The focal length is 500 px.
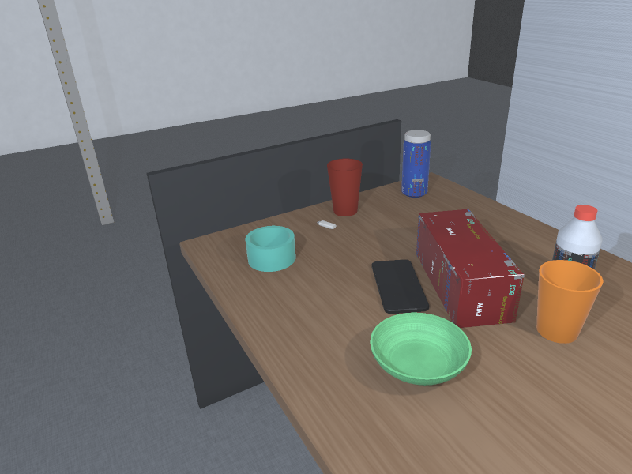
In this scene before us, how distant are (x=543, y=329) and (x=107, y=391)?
4.293 ft

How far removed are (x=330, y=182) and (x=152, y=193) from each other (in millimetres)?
402

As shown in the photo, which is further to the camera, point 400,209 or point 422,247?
point 400,209

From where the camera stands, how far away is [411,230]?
3.393 feet

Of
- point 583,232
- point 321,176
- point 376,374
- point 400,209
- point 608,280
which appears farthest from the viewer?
point 321,176

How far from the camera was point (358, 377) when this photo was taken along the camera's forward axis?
676 millimetres

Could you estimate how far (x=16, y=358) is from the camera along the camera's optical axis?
1680mm

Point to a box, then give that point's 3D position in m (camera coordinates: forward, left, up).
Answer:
(468, 268), at (0.736, -0.227, -0.047)

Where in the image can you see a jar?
[415, 163]

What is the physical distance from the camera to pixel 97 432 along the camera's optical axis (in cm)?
139.2

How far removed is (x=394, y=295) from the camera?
2.702 ft

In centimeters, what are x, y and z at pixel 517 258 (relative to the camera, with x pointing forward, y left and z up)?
(92.0, -37.4, -4.0)

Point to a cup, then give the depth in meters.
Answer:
[564,303], 0.676 meters

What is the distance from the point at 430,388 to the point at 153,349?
4.146ft

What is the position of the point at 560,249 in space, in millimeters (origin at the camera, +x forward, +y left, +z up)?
(776, -382, -19)

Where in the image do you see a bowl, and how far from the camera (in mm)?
(420, 348), 714 mm

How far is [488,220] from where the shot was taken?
41.69 inches

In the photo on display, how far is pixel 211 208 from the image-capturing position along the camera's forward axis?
120.5 cm

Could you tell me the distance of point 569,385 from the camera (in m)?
0.647

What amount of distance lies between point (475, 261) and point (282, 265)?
34.7 centimetres

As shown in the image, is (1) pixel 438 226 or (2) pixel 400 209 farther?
(2) pixel 400 209
